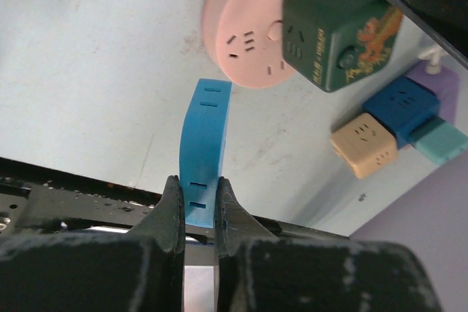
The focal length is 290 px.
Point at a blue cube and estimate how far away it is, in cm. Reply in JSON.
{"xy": [404, 105], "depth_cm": 35.1}
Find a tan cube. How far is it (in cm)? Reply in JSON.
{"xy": [364, 143], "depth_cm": 35.9}
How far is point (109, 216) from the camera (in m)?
0.34
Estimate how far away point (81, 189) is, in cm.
29.4
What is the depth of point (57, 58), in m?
0.20
